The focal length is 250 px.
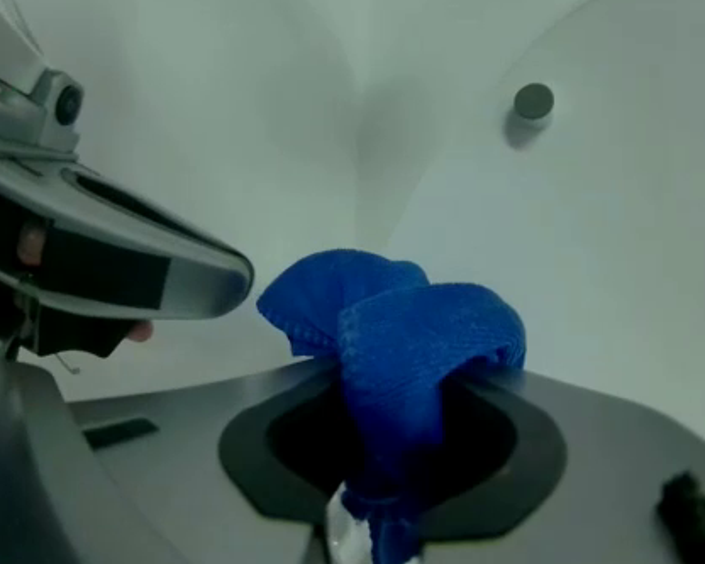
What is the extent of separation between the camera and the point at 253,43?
1.098 ft

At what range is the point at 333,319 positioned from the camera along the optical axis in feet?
0.357

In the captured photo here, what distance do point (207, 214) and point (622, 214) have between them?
0.644 meters

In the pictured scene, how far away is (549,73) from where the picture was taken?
0.207 m

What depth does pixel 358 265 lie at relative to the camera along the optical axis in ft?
0.349

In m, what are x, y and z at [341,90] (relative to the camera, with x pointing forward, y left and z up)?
(0.455, 0.037, 0.407)

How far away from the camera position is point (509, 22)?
211 millimetres

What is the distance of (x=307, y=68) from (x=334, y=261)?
0.510 metres

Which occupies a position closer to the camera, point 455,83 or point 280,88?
point 455,83

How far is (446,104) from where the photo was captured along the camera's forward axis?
0.343 m

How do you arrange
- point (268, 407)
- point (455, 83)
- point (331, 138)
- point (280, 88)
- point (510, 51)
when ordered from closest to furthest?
point (268, 407) → point (510, 51) → point (455, 83) → point (280, 88) → point (331, 138)

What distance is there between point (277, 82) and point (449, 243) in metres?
0.448

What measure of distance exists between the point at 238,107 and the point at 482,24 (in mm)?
449

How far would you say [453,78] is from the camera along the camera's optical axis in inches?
12.45

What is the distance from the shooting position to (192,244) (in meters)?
0.089

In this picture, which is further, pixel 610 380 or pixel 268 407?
pixel 610 380

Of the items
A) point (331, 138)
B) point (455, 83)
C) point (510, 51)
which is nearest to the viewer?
point (510, 51)

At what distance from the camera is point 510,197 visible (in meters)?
0.317

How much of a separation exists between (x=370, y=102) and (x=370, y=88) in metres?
0.032

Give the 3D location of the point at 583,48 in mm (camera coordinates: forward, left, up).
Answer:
(157, -295, 290)

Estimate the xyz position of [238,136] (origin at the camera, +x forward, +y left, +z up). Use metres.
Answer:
(0.404, 0.217, 0.253)
